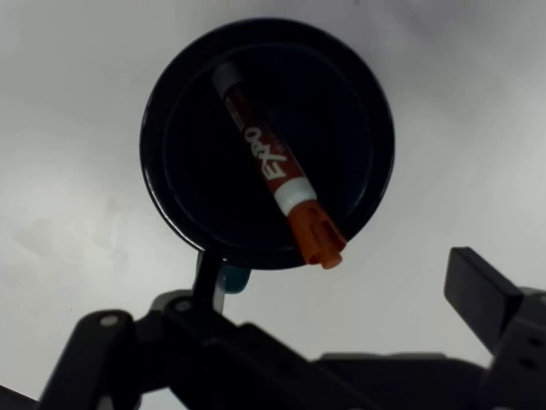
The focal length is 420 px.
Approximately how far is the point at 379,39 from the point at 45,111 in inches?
7.79

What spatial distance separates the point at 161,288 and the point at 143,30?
164 millimetres

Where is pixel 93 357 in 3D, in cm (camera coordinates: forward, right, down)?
(9.3, -4.1, 3.5)

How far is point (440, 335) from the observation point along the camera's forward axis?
1.064ft

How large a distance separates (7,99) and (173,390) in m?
0.204

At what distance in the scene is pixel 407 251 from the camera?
29.6 centimetres

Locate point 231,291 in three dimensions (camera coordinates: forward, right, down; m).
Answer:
(0.196, -0.020, 0.041)

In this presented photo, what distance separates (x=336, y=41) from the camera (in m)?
0.156

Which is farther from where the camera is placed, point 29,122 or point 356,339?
point 356,339

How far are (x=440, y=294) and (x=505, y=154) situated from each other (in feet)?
0.355

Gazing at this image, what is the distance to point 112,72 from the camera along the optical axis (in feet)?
0.769

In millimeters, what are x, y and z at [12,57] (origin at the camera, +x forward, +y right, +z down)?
(226, -144, -82)

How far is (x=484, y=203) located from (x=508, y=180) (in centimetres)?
2.0

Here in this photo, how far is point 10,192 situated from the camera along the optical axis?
251 millimetres

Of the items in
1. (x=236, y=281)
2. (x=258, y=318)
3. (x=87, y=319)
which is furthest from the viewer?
(x=258, y=318)

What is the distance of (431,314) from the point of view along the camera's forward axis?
0.317 meters

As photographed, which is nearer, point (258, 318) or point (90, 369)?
point (90, 369)

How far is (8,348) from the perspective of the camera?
0.949ft

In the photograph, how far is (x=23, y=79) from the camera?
23.1 cm

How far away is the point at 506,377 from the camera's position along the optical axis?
0.080 metres

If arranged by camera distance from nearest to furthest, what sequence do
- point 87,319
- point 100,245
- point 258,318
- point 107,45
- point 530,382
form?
point 530,382, point 87,319, point 107,45, point 100,245, point 258,318

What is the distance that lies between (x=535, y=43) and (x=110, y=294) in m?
0.312

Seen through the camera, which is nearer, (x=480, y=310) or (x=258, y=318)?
(x=480, y=310)
